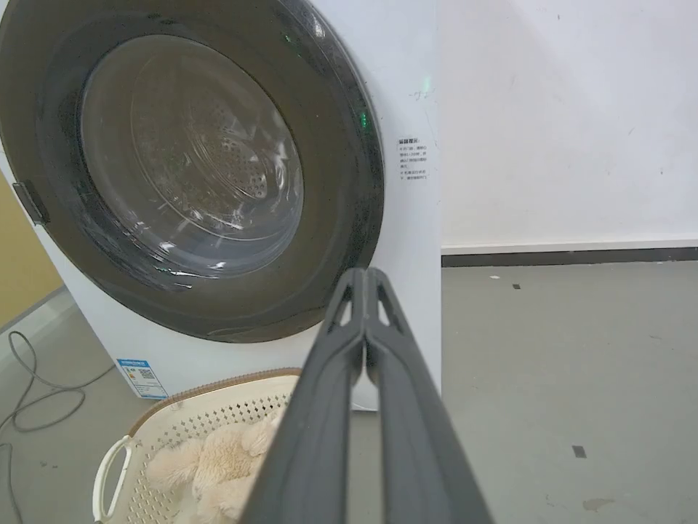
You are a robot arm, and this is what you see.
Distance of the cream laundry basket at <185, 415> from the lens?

56.9 cm

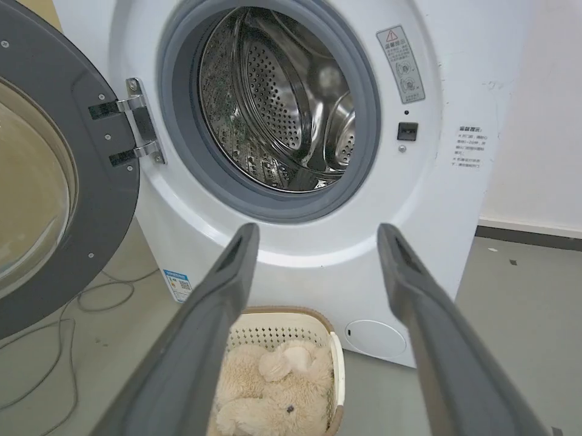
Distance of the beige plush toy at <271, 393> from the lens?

45.2 cm

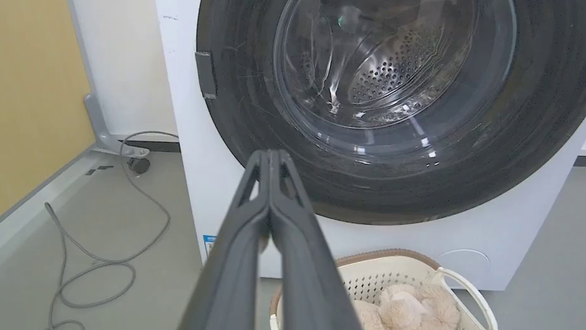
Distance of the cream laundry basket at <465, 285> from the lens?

49.3 cm

